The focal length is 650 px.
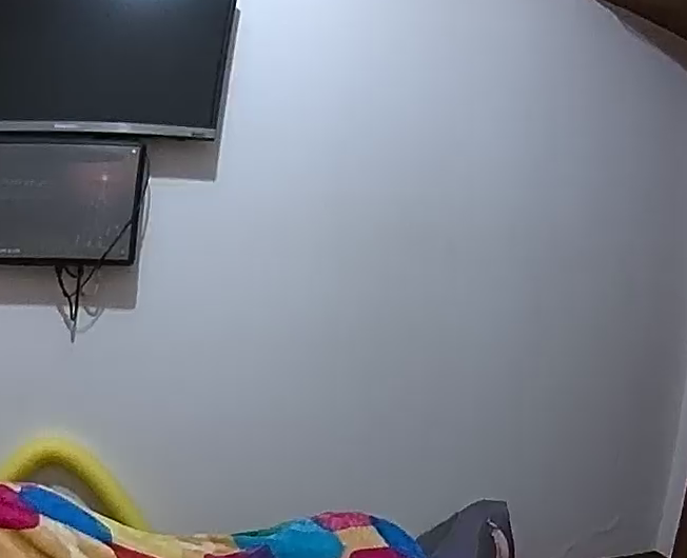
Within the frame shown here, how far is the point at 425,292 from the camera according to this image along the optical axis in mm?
1766

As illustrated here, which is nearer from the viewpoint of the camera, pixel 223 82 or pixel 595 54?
pixel 223 82

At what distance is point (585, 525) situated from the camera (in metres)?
1.984

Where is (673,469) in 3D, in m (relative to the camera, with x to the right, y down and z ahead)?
(1.229, 0.658, 2.110)

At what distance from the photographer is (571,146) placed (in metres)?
1.925

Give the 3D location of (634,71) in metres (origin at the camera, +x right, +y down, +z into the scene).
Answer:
(0.967, -0.768, 2.013)

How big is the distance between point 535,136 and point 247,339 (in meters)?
1.037

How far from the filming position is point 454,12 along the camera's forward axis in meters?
1.793

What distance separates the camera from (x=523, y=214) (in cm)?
186.5

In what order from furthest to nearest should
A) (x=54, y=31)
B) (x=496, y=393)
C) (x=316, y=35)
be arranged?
(x=496, y=393)
(x=316, y=35)
(x=54, y=31)

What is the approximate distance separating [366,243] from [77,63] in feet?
2.863

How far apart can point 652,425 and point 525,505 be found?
1.941 ft

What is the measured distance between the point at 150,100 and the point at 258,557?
1069mm

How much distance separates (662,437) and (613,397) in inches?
12.50

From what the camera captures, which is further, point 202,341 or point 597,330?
point 597,330

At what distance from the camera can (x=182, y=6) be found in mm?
1483

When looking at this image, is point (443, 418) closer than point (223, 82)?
No

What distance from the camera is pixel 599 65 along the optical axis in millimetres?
1960

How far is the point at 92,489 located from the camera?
1450 millimetres

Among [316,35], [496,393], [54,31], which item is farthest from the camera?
[496,393]

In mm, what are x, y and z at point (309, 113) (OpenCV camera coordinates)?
(-91, -437, 1661)

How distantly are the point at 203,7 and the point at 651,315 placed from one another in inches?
66.23

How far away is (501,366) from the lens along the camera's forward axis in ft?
6.071
